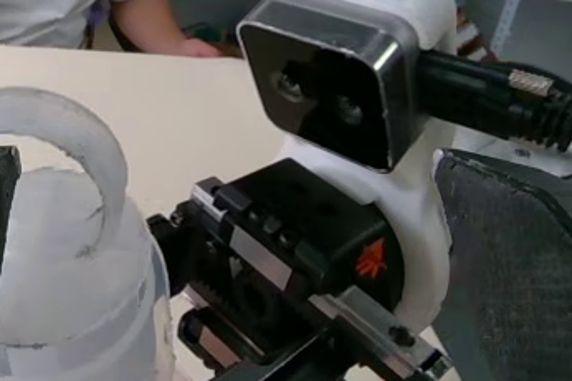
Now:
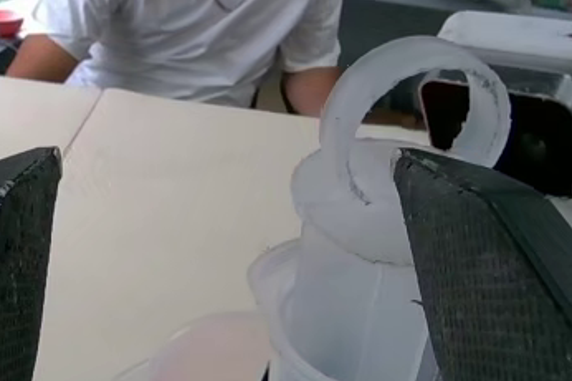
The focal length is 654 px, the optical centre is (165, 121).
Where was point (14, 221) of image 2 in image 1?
on the gripper
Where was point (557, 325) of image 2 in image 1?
on the gripper
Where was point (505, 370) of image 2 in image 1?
on the gripper
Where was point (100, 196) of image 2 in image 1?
out of view
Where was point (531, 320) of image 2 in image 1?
on the gripper
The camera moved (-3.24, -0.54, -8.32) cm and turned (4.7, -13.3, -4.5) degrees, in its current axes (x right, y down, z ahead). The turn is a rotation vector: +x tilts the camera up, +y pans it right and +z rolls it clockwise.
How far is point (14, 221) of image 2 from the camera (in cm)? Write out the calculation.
In image 1: it moves with the camera, so can't triangulate
Depth by eye ≈ 8.0 cm
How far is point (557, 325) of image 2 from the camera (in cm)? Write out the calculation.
In image 1: it moves with the camera, so can't triangulate
Depth by eye ≈ 6.2 cm
